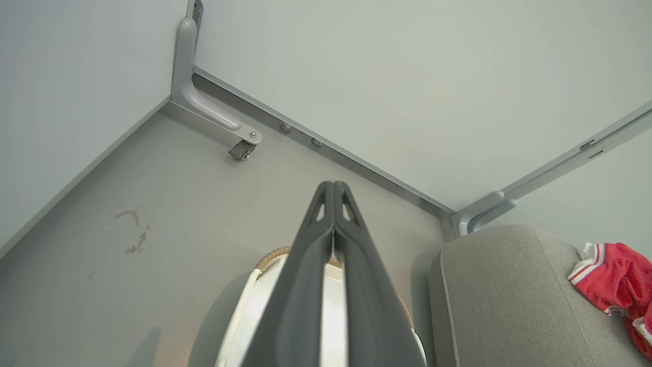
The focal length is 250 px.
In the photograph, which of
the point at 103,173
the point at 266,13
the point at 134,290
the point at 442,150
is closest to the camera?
the point at 134,290

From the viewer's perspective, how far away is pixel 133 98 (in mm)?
393

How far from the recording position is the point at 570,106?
0.554m

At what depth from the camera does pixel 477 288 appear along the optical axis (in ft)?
1.644

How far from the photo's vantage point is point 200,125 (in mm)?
613

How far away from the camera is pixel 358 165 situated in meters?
0.852

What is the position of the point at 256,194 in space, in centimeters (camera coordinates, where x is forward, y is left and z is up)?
(58.5, 16.5, -4.8)

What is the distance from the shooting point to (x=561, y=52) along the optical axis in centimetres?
47.9

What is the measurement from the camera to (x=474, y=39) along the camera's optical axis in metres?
0.486

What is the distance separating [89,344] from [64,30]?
39.5 cm

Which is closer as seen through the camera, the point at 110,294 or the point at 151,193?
the point at 110,294

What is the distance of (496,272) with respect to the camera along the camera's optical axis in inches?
19.13

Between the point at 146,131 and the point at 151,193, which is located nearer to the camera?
the point at 151,193

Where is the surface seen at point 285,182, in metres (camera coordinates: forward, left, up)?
(0.653, 0.108, -0.019)

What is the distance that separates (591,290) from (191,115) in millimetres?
889

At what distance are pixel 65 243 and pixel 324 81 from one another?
22.39 inches

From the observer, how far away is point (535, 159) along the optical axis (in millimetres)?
670

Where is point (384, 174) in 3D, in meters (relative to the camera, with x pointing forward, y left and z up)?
(0.782, -0.182, 0.003)

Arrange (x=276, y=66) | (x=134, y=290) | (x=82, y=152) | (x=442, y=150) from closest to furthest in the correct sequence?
(x=82, y=152) < (x=134, y=290) < (x=276, y=66) < (x=442, y=150)

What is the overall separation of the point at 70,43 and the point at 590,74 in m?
0.871

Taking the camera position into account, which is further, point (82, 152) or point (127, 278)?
point (127, 278)

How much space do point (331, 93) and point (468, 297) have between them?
0.548 meters

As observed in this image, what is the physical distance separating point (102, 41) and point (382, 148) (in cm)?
61.6
